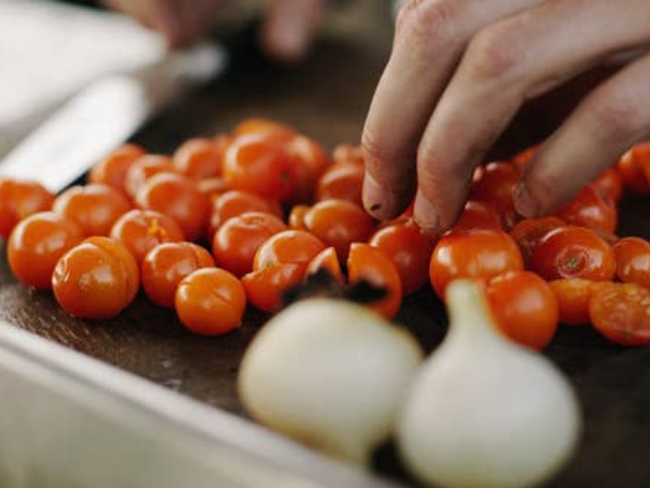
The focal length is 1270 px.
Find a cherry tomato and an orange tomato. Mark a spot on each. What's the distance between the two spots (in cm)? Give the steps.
Cherry tomato: at (472, 257), depth: about 34.7 cm
Orange tomato: at (96, 280), depth: about 36.1 cm
Gap across the image: about 10.6 cm
Depth gap = 36.1 - 34.7 = 1.4 cm
Total distance = sqrt(gap across the image^2 + depth gap^2) = sqrt(10.6^2 + 1.4^2) = 10.7 cm
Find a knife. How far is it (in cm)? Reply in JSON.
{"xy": [90, 128], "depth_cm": 48.7}
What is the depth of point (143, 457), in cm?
27.9
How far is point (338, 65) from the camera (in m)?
0.587
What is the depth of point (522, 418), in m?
0.273
